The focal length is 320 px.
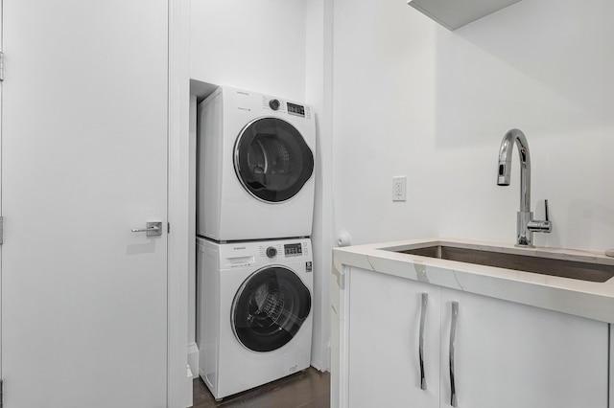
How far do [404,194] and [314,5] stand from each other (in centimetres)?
155

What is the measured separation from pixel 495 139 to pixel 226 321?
1.63 m

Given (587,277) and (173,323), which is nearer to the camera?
(587,277)

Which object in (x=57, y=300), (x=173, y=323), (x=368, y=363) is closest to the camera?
(x=368, y=363)

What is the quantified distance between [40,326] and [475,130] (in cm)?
214

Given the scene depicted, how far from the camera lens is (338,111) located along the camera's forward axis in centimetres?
223

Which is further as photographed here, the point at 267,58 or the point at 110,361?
the point at 267,58

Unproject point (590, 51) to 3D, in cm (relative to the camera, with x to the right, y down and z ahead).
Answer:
(102, -55, 115)

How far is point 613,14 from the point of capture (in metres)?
1.10

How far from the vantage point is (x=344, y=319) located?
3.67ft

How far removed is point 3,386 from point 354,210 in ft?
6.23

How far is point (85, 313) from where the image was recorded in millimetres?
1520

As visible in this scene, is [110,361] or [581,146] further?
[110,361]

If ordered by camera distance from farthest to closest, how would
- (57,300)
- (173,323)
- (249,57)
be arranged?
1. (249,57)
2. (173,323)
3. (57,300)

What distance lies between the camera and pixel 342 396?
113 centimetres

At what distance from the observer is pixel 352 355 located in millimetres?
1095

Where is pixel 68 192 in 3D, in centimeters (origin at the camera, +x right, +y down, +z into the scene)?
(-110, -5, 148)

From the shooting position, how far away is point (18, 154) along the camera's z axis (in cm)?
138

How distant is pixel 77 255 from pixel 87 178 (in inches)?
14.3

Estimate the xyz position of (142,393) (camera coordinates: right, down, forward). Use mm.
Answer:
(-854, 983, 1668)

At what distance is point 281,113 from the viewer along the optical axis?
2045mm

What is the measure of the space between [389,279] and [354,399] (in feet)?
1.51

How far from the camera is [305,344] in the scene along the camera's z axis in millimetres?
2111
